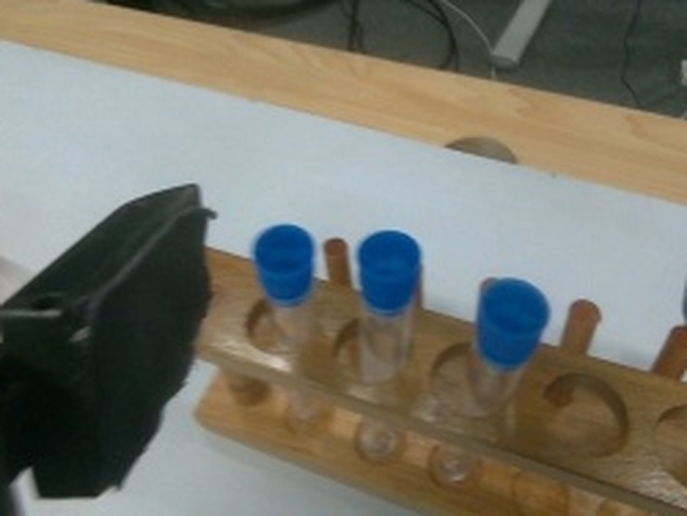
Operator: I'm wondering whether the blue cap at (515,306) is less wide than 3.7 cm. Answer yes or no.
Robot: yes
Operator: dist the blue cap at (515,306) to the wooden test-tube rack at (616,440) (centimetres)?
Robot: 5.4 cm
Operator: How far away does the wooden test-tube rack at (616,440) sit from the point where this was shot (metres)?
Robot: 0.156 m
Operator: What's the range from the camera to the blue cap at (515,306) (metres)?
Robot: 0.138 m
